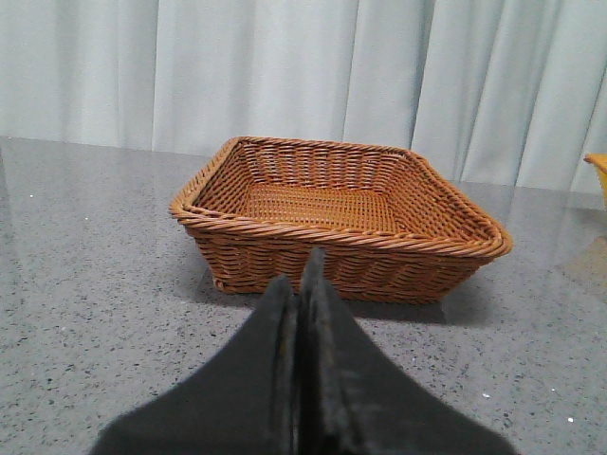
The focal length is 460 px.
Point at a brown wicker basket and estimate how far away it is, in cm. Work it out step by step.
Position in the image: (403, 237)
Edges: (171, 210), (504, 229)
Size in the image = sqrt((504 - 171)^2 + (229 - 210)^2) = 334 px
Physical size: about 23.7 cm
Distance from the camera = focal length * physical size / size in the image = 460 * 23.7 / 334 = 32.6 cm
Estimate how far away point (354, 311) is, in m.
0.339
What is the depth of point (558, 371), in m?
0.295
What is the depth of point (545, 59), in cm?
75.3
